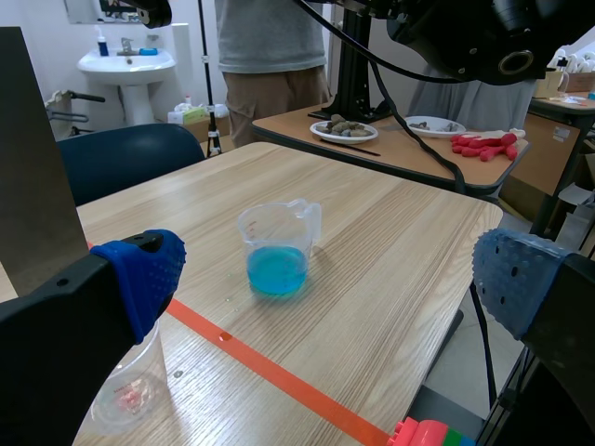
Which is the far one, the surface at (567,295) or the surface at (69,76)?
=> surface at (69,76)
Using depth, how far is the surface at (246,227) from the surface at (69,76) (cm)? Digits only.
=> 243.6
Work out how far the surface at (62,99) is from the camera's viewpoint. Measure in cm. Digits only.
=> 211.6
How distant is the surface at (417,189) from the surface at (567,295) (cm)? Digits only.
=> 67.6
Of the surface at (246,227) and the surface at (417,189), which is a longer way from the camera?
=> surface at (417,189)
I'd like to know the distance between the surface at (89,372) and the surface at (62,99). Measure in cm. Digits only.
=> 257.1
